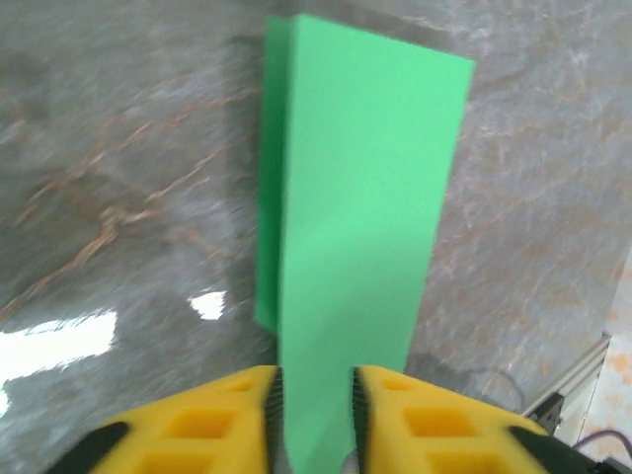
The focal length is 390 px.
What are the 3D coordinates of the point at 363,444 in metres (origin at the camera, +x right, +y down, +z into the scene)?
(0.010, 0.041, 0.076)

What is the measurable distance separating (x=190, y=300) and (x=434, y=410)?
8.7cm

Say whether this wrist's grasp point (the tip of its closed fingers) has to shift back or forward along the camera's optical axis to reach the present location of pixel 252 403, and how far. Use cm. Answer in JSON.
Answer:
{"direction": "back", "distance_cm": 2.3}

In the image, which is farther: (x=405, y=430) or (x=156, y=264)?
(x=156, y=264)

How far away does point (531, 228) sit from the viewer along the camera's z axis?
0.297 meters

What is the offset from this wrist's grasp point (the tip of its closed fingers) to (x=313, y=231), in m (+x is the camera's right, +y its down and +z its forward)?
(0.000, -0.037, 0.048)

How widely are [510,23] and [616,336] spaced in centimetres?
62.2

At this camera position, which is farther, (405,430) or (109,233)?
(109,233)

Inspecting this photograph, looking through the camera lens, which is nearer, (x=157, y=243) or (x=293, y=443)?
(x=157, y=243)

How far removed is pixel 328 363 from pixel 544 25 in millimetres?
229

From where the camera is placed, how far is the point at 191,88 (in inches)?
4.39

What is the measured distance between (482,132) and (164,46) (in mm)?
175

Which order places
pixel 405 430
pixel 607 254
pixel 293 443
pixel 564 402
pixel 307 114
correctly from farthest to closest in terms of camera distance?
pixel 564 402 → pixel 607 254 → pixel 293 443 → pixel 307 114 → pixel 405 430

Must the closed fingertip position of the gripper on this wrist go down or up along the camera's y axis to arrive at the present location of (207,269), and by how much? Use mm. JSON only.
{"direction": "up", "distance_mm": 24}

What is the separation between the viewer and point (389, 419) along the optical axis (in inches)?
2.57

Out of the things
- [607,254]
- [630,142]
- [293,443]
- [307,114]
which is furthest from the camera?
[607,254]

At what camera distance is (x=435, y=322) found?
24.2cm

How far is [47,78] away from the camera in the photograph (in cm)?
9.1

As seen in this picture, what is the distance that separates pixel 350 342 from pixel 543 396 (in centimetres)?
41.3

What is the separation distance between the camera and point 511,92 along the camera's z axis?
22.3 cm

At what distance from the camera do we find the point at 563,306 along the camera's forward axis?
409mm

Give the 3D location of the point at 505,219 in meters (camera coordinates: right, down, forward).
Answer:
(0.132, -0.012, 0.263)

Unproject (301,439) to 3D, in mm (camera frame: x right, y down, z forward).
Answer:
(-4, 91, 175)

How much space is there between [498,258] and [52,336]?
0.864 ft

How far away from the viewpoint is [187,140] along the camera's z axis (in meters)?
0.115

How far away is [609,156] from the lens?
14.51 inches

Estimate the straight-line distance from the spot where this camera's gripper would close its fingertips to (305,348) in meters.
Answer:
0.065
